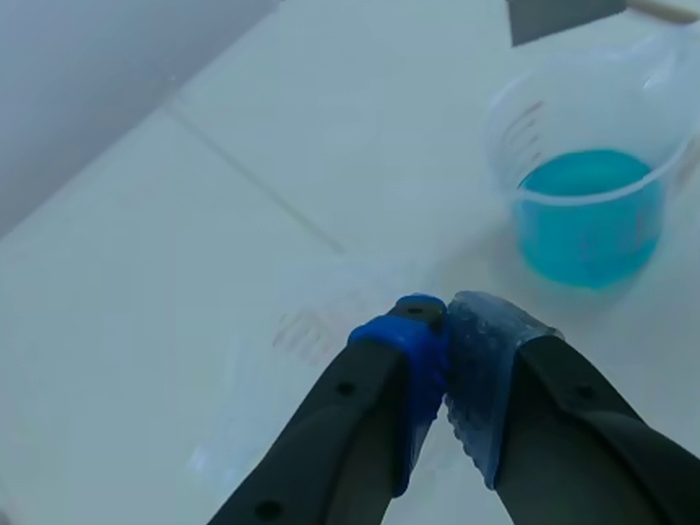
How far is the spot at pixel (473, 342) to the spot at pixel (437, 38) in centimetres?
The estimated distance from the spot at pixel (437, 38) to the spot at pixel (473, 342) is 42.0 centimetres.
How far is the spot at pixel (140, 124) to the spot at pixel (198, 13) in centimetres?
The estimated distance from the spot at pixel (198, 13) to the spot at pixel (140, 124) is 19.0 centimetres.
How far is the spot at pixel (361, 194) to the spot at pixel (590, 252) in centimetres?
The estimated distance from the spot at pixel (590, 252) to the spot at pixel (361, 194) is 16.6 centimetres.
